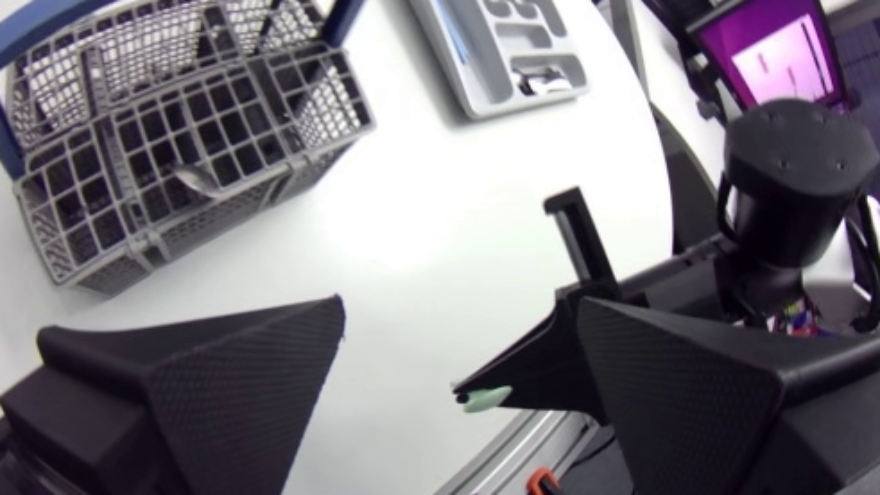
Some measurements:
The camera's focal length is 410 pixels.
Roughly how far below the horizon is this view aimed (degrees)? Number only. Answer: 55
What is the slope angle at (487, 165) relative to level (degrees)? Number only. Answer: 0
